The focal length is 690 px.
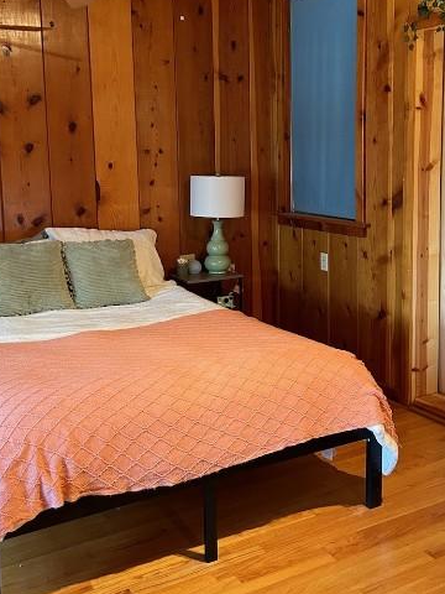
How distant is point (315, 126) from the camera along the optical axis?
169 inches

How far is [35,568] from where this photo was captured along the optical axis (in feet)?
8.15

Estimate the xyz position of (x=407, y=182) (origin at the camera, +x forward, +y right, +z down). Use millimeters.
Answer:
(3564, 966, -598)

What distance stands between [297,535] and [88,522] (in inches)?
31.7

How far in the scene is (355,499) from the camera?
2852mm

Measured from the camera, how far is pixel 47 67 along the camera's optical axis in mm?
3967

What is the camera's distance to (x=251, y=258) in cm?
480

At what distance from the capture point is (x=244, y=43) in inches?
177

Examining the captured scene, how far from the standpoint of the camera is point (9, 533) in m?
2.08

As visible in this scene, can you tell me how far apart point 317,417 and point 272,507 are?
0.50 meters

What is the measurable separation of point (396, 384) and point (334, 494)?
1125 mm

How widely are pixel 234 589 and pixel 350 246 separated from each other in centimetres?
227

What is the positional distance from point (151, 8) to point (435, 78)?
182cm

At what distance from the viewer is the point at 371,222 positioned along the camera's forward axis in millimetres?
3885

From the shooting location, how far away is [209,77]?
174 inches

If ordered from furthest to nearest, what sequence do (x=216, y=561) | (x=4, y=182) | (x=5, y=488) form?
(x=4, y=182) → (x=216, y=561) → (x=5, y=488)

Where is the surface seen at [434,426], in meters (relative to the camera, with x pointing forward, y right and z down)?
(3.51, 1.06, 0.64)

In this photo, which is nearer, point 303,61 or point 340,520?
point 340,520

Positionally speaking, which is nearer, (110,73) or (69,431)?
(69,431)

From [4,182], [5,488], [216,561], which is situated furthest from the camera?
[4,182]

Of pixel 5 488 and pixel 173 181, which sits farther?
pixel 173 181

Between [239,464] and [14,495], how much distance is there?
0.75 metres

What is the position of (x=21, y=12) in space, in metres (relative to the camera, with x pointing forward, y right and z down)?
(3.86, -1.15, -1.62)
